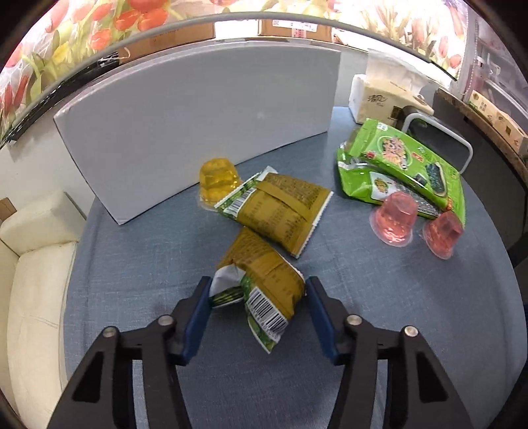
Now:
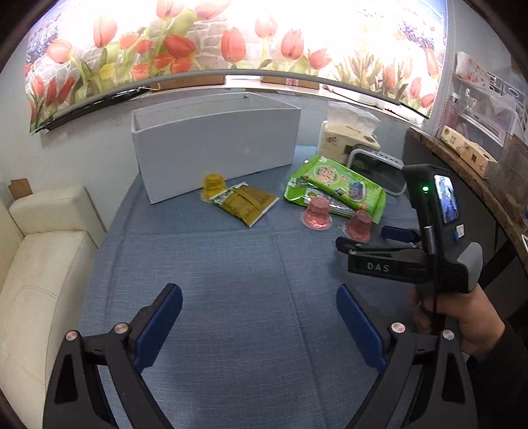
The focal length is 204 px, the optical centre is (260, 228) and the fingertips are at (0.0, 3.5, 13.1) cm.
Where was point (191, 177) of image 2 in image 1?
[178, 172]
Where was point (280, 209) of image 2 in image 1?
[338, 213]
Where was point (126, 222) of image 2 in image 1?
[89, 264]
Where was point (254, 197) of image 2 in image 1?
[295, 196]
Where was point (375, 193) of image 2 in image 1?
[454, 181]
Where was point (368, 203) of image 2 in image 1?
[453, 198]
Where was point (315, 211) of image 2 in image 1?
[401, 219]
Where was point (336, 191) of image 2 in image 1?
[415, 179]
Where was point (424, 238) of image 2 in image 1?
out of view
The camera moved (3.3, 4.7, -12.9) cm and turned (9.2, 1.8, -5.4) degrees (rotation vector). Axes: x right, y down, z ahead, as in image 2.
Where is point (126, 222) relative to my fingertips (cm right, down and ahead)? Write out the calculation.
Same point in image 1: (89, 264)
Lens distortion: too large to triangulate
Depth by eye ≈ 25.4 cm
Right of the camera ≈ -20.0 cm
Down from the camera ≈ -0.8 cm
From the fingertips = (right, down, depth) − fingertips = (-20.0, -0.8, 25.4) − (0.0, 3.5, 13.1) = (-20.0, -4.3, 12.3) cm
If I closed now, would that point be between the fingertips? no
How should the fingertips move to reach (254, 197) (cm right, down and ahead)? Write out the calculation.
Same point in image 1: (295, 196)
Lens distortion: small
With the camera's turn undone = (295, 196) rotated by (-9.2, -1.8, 5.4) degrees = (289, 232)
Parallax in x = 289 − 254 = 35 px
Pixels from centre = 289 − 260 = 29 px
Depth = (focal length × move right − pixels from centre × move ahead) / parallax = (204 × 3.3 − 29 × (-12.9)) / 35 = (673.2 − (-374.1)) / 35 = 1047.3 / 35 = 29.9 cm
Right of the camera = (x − centre x) × depth / focal length = (254 − 260) × 29.9 / 204 = -0.9 cm
Down from the camera = (y − centre y) × depth / focal length = (197 − 228) × 29.9 / 204 = -4.5 cm
From the fingertips = (right, down, depth) − fingertips = (-0.9, -4.5, 29.9) − (0.0, 3.5, 13.1) = (-0.9, -8.0, 16.8) cm
If I closed now, would that point be between the fingertips? no
